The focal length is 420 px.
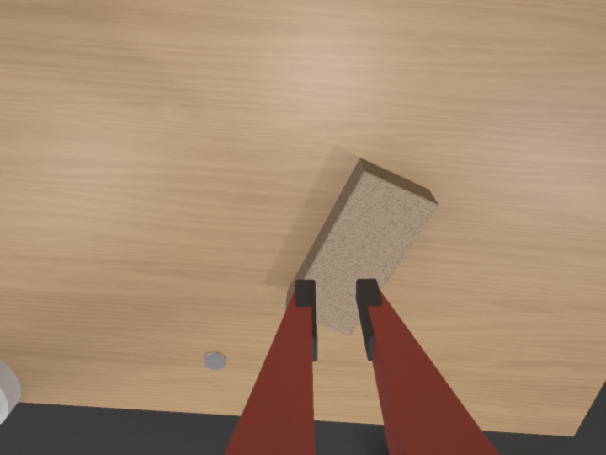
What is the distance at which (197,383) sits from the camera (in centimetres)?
35.9

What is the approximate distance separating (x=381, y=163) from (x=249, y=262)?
116mm

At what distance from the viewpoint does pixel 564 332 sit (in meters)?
0.325

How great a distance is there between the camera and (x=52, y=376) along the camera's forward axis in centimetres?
35.8

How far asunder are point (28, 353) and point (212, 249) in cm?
19.3

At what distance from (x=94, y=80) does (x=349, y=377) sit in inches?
11.32

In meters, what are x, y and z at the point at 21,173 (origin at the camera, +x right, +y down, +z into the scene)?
(-0.184, -0.035, 0.272)

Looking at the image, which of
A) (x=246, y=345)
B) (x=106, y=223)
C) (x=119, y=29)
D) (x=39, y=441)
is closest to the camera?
(x=119, y=29)

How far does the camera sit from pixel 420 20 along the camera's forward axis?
226mm

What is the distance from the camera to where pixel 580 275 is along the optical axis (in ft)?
0.985

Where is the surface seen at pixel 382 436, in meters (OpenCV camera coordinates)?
(0.340, 0.889, 1.779)

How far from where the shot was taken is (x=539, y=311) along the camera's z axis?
316 millimetres

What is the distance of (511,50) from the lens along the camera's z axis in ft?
0.760

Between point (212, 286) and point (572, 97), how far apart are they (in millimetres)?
264

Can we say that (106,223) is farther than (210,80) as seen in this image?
Yes

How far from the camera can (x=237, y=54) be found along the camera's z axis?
0.772 ft

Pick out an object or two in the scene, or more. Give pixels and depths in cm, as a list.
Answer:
- coin [215, 361]: 34.4 cm
- box [363, 240]: 26.1 cm

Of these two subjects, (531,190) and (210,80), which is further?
(531,190)
